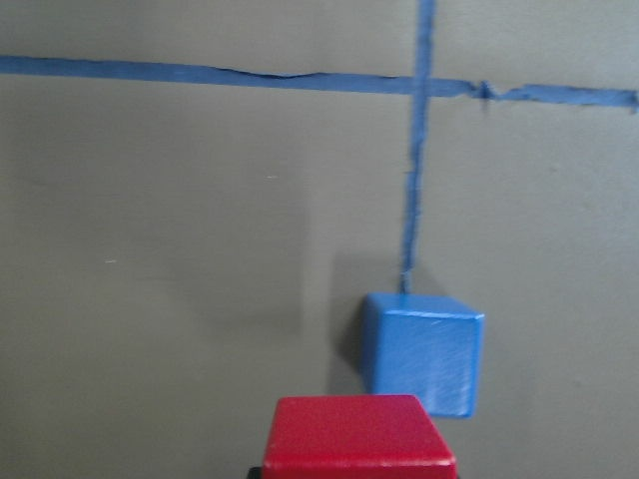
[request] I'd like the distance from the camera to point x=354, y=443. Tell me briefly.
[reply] In this image, the depth of point x=354, y=443 is roughly 12.6 cm.
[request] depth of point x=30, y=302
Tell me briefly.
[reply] Measured from the camera, point x=30, y=302 is 26.9 cm away.
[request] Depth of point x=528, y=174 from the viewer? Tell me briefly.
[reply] Measured from the camera, point x=528, y=174 is 27.5 cm away.
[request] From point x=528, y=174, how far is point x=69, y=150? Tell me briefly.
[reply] A straight line from point x=528, y=174 to point x=69, y=150 would be 26.8 cm long.
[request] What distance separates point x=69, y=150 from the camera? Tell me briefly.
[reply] In this image, the depth of point x=69, y=150 is roughly 26.6 cm.
